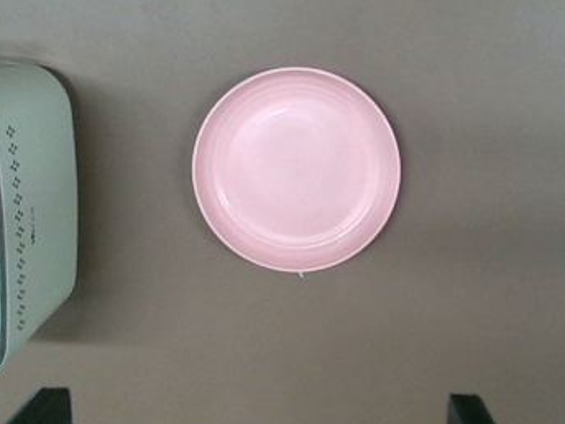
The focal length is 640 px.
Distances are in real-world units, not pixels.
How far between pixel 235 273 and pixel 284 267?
0.056 meters

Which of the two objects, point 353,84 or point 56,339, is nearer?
point 353,84

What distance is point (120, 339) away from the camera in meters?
0.678

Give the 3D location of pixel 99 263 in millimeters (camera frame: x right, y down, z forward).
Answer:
(-187, 53, 659)

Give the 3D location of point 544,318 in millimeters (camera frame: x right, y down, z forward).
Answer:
(270, 109, 649)

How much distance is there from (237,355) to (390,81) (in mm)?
322

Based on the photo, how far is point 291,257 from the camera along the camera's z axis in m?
0.635

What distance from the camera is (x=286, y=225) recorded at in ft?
2.095

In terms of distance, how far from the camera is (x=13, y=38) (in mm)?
608

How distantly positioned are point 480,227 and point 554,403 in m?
0.212

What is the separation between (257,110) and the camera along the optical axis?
0.613m

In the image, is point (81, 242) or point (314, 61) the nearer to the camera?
point (314, 61)

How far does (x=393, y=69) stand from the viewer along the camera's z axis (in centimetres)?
59.9

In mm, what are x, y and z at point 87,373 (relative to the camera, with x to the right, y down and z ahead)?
(-207, 172, 689)

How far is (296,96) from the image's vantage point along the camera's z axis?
0.608 meters

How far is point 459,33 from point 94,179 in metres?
0.381

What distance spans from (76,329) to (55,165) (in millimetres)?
201

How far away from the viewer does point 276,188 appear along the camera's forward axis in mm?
631

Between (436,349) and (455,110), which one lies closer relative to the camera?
(455,110)

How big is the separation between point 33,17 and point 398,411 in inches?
21.34

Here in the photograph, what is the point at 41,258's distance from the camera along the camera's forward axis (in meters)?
0.549
